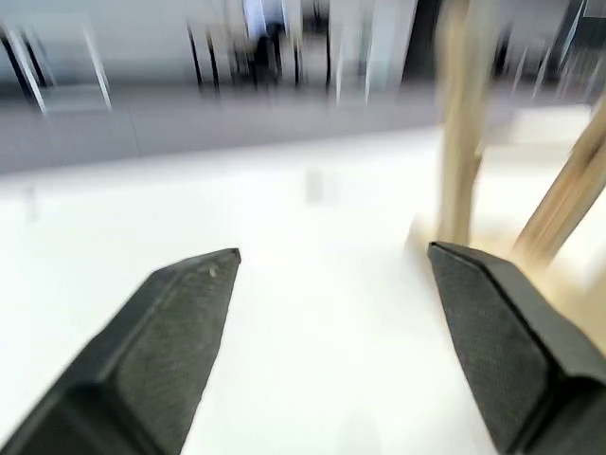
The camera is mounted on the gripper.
Q1. How far into the scene is point (x=466, y=293), counting from the camera? A rough figure will do.
A1. ~0.07 metres

Q2. Say the depth of point (x=449, y=319). A rough figure will do.
A2. ~0.09 metres

Q3. What's the straight distance from point (x=132, y=381) over to point (x=514, y=314)? A rough figure will do.
A3. ~0.07 metres

Q4. What's the depth of point (x=132, y=381) in this frame? A rough figure will do.
A4. ~0.05 metres

